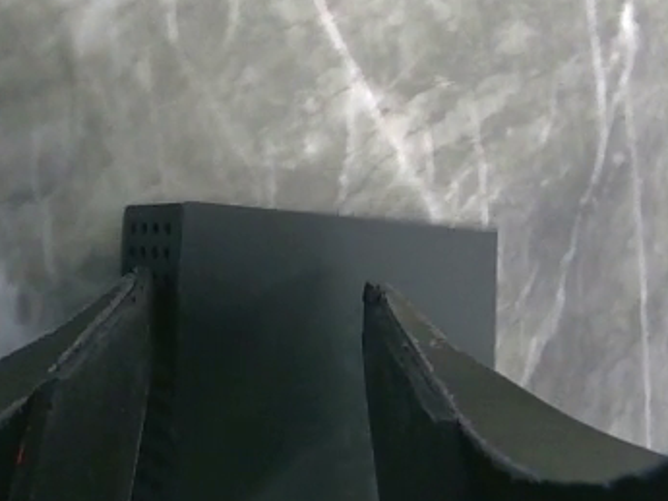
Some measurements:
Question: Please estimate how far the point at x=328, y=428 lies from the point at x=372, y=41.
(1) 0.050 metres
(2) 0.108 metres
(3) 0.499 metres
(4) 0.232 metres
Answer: 2

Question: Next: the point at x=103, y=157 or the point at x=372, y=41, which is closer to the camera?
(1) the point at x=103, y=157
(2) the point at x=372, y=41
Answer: 1

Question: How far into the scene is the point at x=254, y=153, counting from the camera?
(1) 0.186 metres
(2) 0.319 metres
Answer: 1

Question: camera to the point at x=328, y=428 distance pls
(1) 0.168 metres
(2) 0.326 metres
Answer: 1

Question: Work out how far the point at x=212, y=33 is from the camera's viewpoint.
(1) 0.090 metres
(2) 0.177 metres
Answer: 2

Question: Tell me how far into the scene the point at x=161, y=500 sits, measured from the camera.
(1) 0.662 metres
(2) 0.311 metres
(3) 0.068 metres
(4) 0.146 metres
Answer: 4

